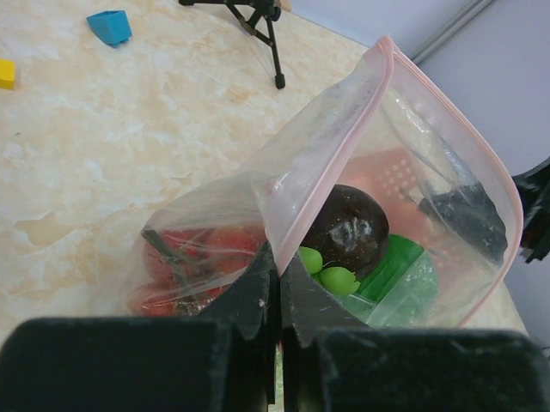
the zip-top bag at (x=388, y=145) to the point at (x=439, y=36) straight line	85.7 cm
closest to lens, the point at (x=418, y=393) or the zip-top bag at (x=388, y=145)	the point at (x=418, y=393)
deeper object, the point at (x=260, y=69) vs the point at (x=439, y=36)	the point at (x=439, y=36)
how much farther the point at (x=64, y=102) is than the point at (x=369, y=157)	15.4 cm
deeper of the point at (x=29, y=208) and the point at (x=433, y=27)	the point at (x=433, y=27)
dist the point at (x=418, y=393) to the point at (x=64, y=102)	43.0 cm
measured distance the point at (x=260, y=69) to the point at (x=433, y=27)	54.6 cm
